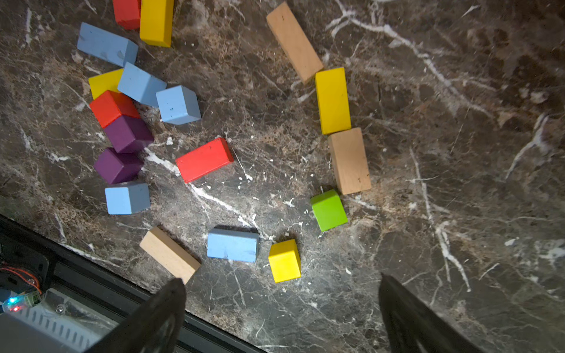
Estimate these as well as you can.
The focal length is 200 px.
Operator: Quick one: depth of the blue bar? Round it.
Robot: 9 in
